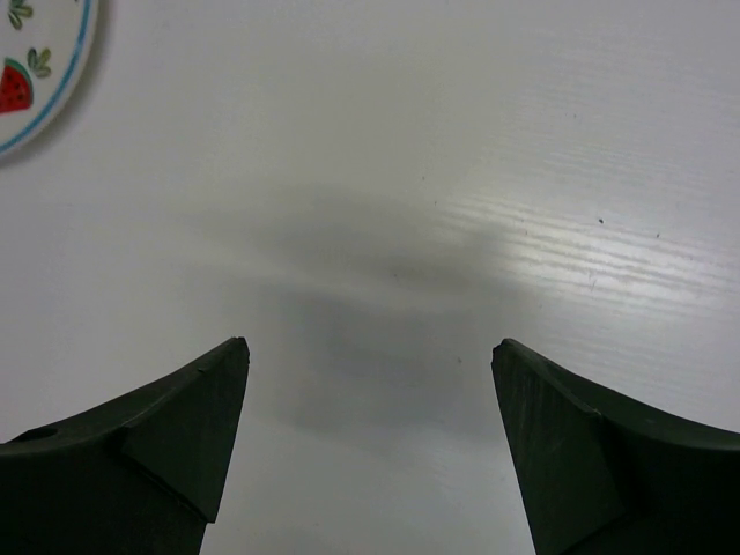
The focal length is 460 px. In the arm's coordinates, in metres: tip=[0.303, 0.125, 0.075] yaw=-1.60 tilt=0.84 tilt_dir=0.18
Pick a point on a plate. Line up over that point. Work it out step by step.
Plate: at (29, 69)
Going straight down, the gripper lands at: (410, 319)
Offset right in the image ~ -0.225 m
Offset up in the image ~ 0.144 m
Image right, in the arm's axes = (cos(yaw), sin(yaw)) = (cos(-1.60), sin(-1.60)) = (-0.029, -1.000)
Image up, in the arm's axes = (-sin(yaw), cos(yaw)) = (1.000, -0.029)
Move = offset right * image right + offset up * image up = -0.225 * (-0.029, -1.000) + 0.144 * (1.000, -0.029) = (0.151, 0.221) m
Goal = tip + move = (0.303, 0.125) + (0.151, 0.221) = (0.454, 0.346) m
Distance to move = sqrt(0.151**2 + 0.221**2) = 0.268 m
Lined up before the move (within 0.02 m)? 0.268 >= 0.02, so no
